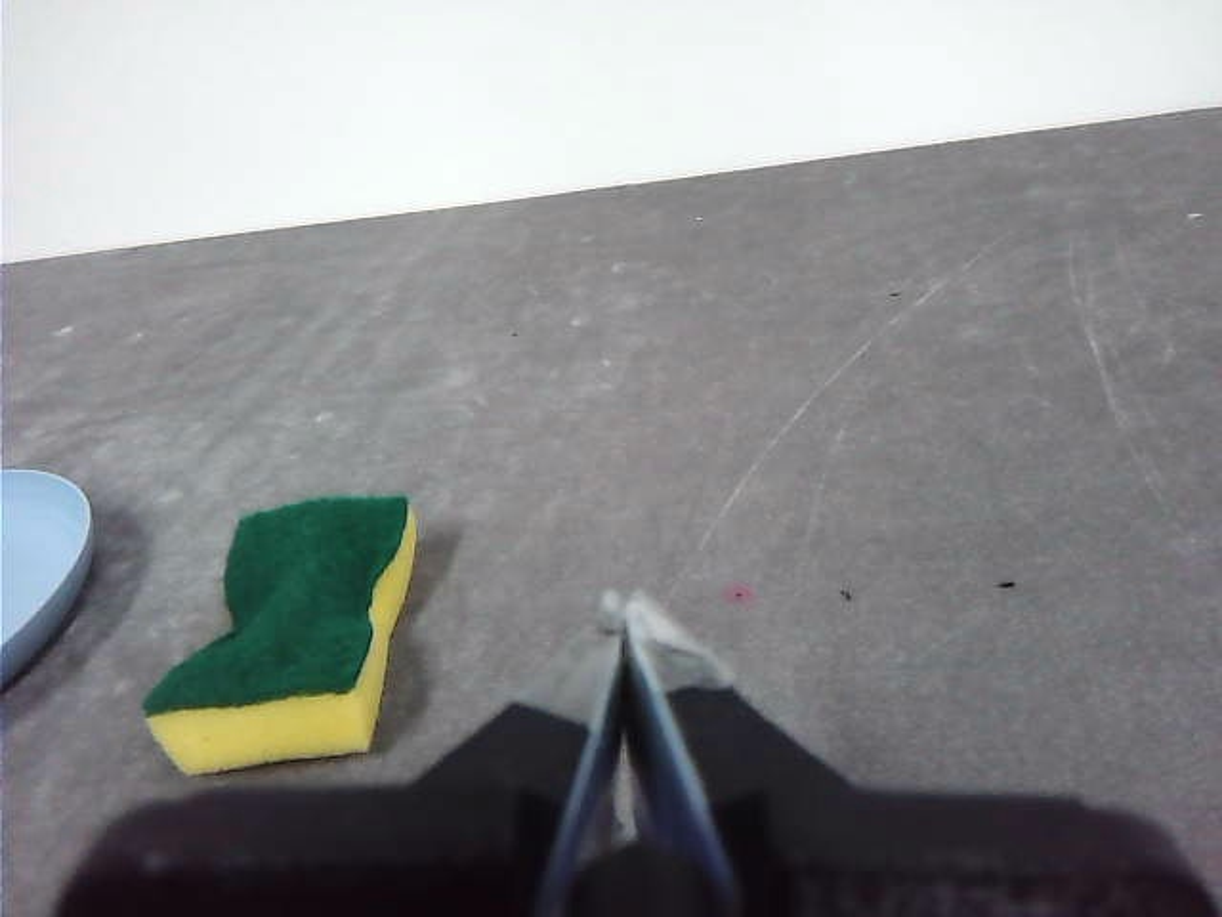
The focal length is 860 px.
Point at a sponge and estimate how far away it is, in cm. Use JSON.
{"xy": [287, 686], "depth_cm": 26.2}
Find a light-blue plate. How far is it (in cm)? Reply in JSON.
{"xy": [48, 520], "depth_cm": 39.2}
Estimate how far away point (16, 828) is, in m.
0.271
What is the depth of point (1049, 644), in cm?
27.1
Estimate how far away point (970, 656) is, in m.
0.272
